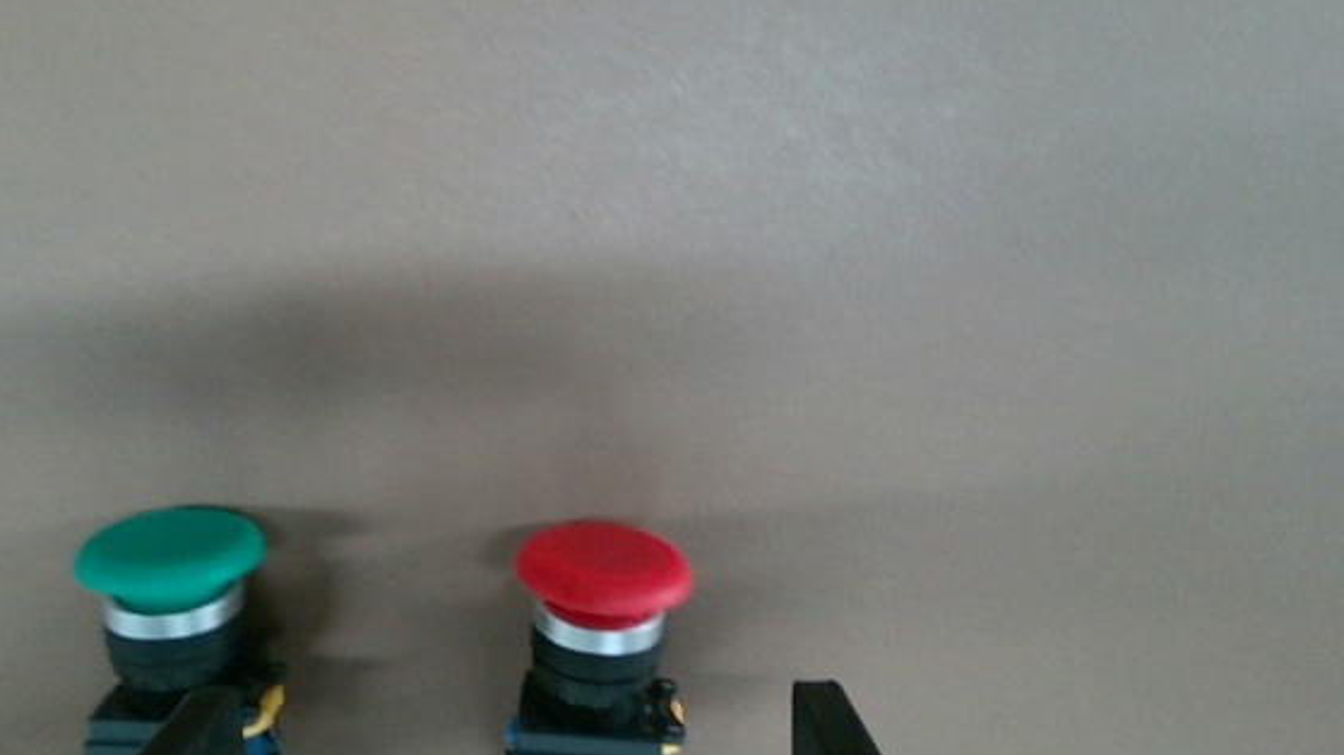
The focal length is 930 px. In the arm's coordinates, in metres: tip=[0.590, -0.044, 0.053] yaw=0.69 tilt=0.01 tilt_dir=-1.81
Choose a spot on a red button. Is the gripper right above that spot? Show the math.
Red button: pixel (604, 575)
Spot straight below the gripper: (530, 613)
Gap right in the image: about 0.016 m
Gap up in the image: about 0.009 m
Image right, in the arm's axes = (cos(yaw), sin(yaw)) = (cos(0.69), sin(0.69)) = (0.771, 0.637)
Image up, in the arm's axes = (-sin(yaw), cos(yaw)) = (-0.637, 0.771)
Move = gap right * image right + gap up * image up = 0.016 * (0.771, 0.637) + 0.009 * (-0.637, 0.771) = (0.007, 0.017) m
Target = tip + move = (0.590, -0.044) + (0.007, 0.017) = (0.597, -0.027) m
Distance to move = sqrt(0.007^2 + 0.017^2) = 0.018 m
Lined up (within 0.02 m)? 0.018 < 0.02, so yes
